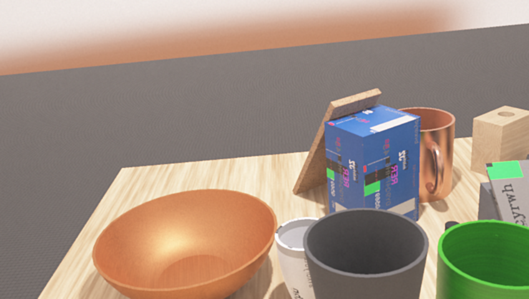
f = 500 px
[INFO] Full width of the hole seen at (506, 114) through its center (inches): 0.8
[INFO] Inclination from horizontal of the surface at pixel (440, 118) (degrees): 90
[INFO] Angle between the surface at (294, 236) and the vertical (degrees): 2
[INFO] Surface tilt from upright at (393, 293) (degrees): 7
